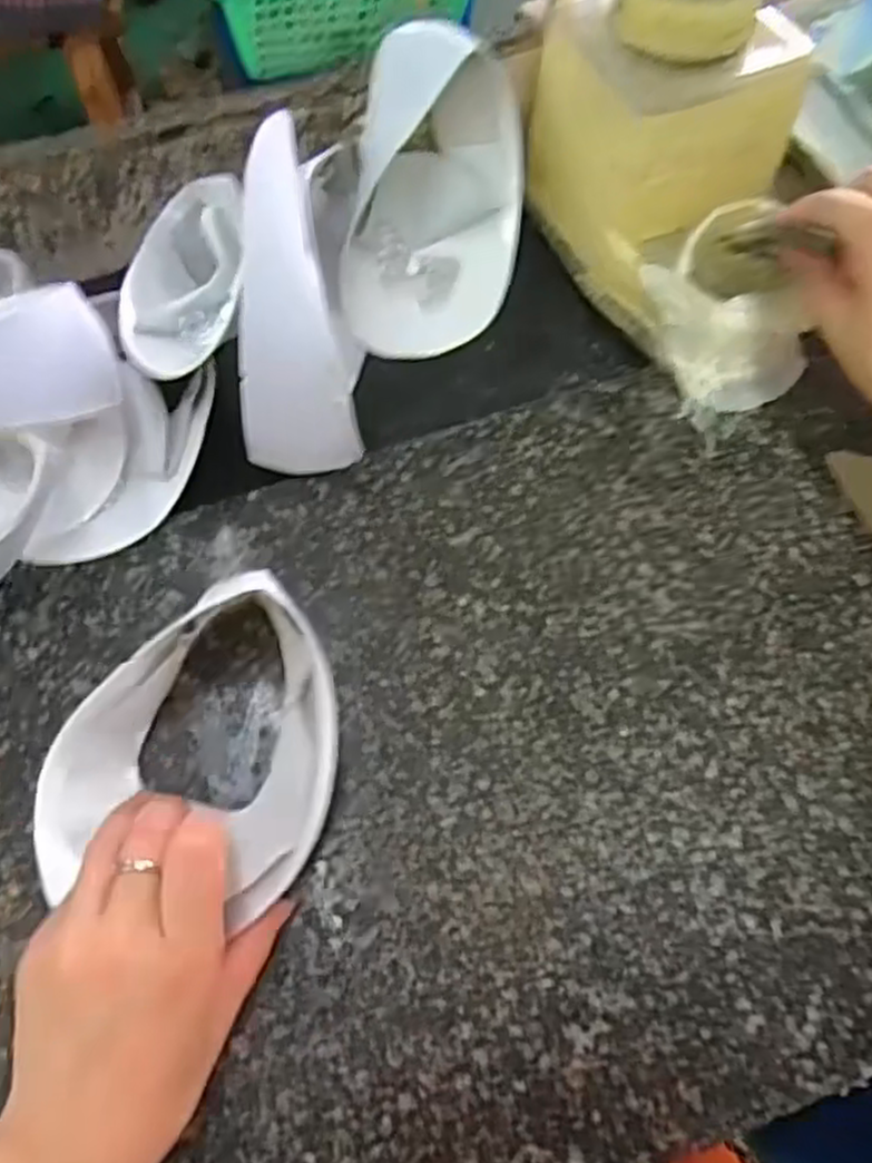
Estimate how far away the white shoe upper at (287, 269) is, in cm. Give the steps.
Edges: (287, 109), (301, 475)
True size ≈ 18.7 cm
Apparent size = sqrt((301 - 287)^2 + (475 - 109)^2) = 366 px
Focal length ≈ 840 px
Depth = focal length * true size / apparent size = 840 * 18.7 / 366 = 42.9 cm
